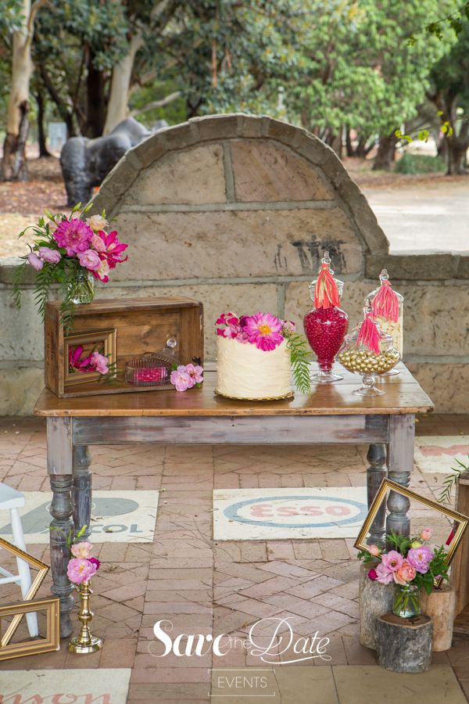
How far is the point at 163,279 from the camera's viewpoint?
6980 millimetres

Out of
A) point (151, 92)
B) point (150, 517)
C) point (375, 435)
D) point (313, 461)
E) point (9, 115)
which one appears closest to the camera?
point (375, 435)

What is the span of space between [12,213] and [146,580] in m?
13.2

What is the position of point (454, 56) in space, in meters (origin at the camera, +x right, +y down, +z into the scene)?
(6.16, -8.26, 28.97)

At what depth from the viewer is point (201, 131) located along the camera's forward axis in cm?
679

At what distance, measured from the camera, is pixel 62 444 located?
3.86 meters

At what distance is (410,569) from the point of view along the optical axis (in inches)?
147

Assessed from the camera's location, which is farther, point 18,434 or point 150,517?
point 18,434

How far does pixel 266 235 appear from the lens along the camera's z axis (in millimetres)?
6949

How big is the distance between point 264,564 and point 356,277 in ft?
9.15

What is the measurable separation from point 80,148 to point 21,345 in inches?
428

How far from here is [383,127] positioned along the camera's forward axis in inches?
1125

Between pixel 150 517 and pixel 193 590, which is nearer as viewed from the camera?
pixel 193 590

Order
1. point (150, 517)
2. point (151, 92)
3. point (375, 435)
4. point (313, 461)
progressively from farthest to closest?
point (151, 92) → point (313, 461) → point (150, 517) → point (375, 435)

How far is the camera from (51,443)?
12.7 ft

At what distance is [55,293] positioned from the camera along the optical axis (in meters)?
7.02

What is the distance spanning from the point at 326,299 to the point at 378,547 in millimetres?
1052

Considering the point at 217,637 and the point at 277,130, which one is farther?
the point at 277,130

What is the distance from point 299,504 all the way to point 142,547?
1024 mm

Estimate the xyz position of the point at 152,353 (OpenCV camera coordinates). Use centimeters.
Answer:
(-33, 1, 421)

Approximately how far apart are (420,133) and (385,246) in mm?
2009

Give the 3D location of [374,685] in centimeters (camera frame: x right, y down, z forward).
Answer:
(50, 118, 365)

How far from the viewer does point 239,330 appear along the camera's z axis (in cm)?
392
